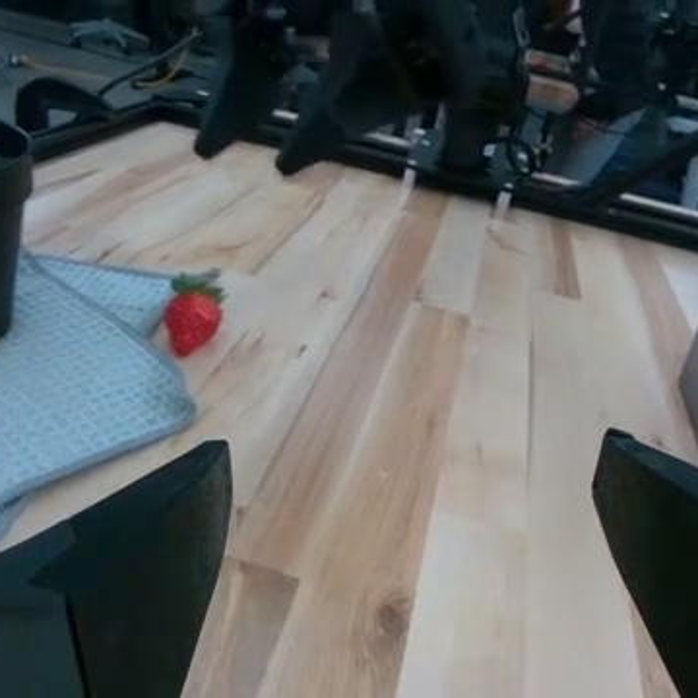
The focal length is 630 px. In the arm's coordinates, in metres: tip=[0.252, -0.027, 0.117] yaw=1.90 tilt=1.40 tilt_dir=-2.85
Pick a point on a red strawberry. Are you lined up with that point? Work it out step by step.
Red strawberry: pixel (192, 313)
Where the gripper would land if it went straight down: below the image
Error right in the image ≈ -0.081 m
Error up in the image ≈ 0.244 m
Image right, in the arm's axes = (cos(yaw), sin(yaw)) = (cos(1.90), sin(1.90)) = (-0.323, 0.946)
Image up, in the arm's axes = (-sin(yaw), cos(yaw)) = (-0.946, -0.323)
Move = error right × image right + error up × image up = -0.081 × (-0.323, 0.946) + 0.244 × (-0.946, -0.323) = (-0.205, -0.155) m
New position = tip + move = (0.252, -0.027) + (-0.205, -0.155) = (0.047, -0.182) m
Distance to move = √((-0.205)² + (-0.155)²) = 0.257 m
Lined up (within 0.02 m)? 0.257 ≥ 0.02, so no
